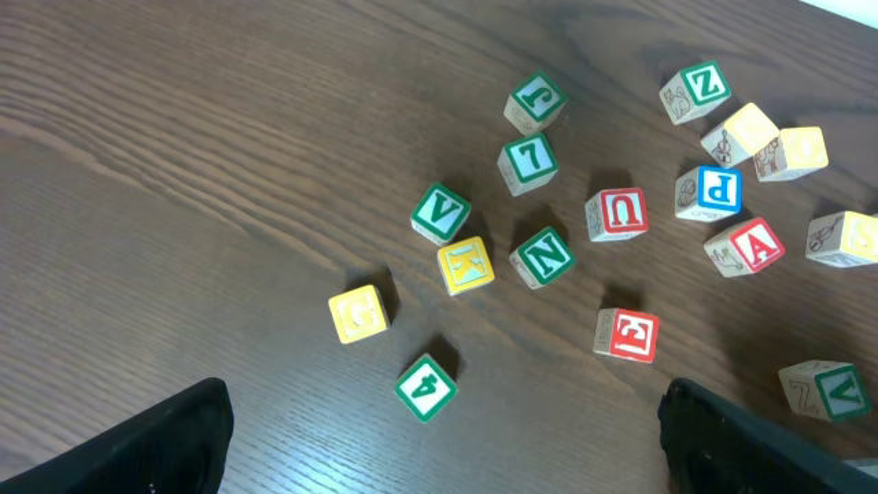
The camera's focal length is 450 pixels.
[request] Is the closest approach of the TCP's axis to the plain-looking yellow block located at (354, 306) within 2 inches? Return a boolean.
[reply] False
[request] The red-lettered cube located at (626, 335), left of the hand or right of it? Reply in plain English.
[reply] Easy: right.
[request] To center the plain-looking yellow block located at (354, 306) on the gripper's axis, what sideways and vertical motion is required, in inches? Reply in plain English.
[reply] You'd move 2.2 inches to the left and 3.4 inches down.
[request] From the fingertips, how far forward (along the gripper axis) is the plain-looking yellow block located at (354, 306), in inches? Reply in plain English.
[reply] 6.5 inches from the fingertips.
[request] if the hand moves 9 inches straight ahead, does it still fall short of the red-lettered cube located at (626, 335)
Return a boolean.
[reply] False
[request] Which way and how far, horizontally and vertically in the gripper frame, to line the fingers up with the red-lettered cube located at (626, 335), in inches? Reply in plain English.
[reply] The sideways and vertical offset from the gripper's axis to the red-lettered cube located at (626, 335) is 4.6 inches to the right and 4.0 inches down.
